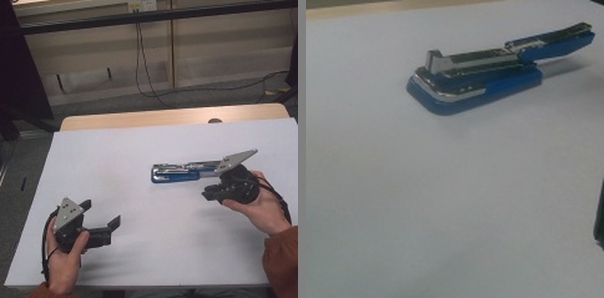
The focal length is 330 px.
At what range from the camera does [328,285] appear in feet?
0.48

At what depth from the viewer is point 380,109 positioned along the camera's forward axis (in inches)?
10.32

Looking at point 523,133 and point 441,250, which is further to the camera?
point 523,133

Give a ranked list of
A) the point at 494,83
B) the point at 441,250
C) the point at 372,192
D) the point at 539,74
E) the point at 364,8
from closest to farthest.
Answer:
1. the point at 441,250
2. the point at 372,192
3. the point at 494,83
4. the point at 539,74
5. the point at 364,8

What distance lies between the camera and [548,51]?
342 mm

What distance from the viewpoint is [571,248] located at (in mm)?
193

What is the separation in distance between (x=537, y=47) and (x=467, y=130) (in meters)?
0.13

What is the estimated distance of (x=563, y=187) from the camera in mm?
232

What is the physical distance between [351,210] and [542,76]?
23.7 cm

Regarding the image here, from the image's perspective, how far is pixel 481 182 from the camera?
0.22m

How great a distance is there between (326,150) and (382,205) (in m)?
0.06

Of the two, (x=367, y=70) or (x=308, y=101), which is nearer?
(x=308, y=101)

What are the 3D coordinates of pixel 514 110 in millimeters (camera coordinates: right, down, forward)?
(50, -33, 296)

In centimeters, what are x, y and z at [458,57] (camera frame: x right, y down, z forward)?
(0.2, -7.7, 28.3)

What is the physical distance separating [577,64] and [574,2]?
0.851 ft

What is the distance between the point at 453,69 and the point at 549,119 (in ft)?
0.30

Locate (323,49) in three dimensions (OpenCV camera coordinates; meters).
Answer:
(-0.135, -0.102, 0.326)

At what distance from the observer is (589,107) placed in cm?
32.4

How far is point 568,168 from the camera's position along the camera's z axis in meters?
0.25

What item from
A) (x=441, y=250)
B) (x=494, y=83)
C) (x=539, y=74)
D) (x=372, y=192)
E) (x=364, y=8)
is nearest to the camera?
(x=441, y=250)

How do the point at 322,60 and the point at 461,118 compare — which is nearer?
the point at 461,118

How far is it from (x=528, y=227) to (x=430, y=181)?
0.211 ft

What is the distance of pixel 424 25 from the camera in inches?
16.53
